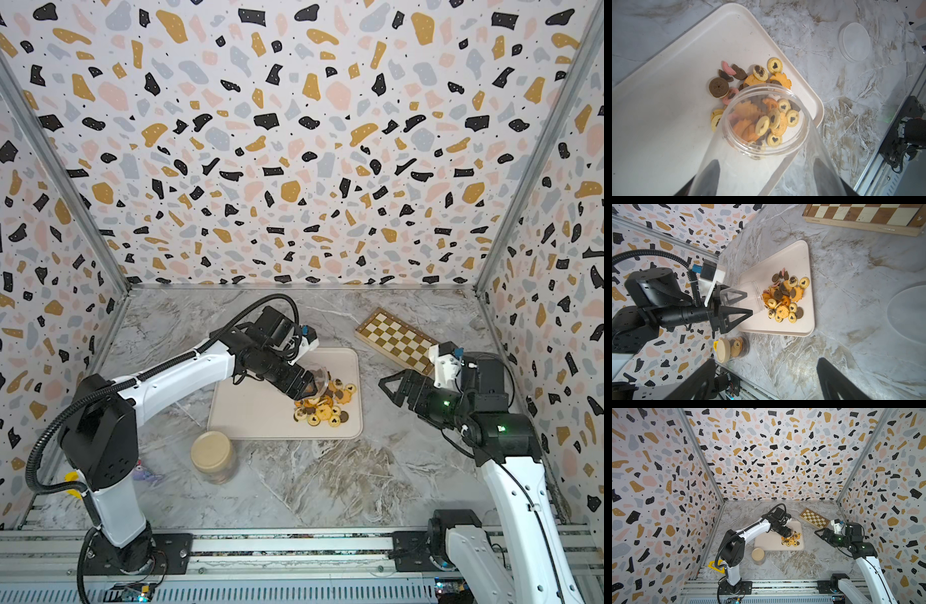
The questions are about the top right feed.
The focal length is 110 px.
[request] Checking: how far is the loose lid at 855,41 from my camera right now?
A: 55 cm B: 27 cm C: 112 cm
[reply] B
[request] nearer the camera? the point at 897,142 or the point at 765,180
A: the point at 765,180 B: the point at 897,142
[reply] A
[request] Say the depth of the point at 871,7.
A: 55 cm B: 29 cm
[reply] B
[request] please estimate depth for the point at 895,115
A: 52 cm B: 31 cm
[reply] B
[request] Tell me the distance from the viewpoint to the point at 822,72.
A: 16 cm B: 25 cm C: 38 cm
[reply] B
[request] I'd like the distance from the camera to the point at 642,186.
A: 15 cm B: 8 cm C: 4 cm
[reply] A
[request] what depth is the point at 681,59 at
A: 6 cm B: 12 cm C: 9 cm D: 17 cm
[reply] D
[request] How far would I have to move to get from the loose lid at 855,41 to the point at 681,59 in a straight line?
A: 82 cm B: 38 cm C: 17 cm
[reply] B
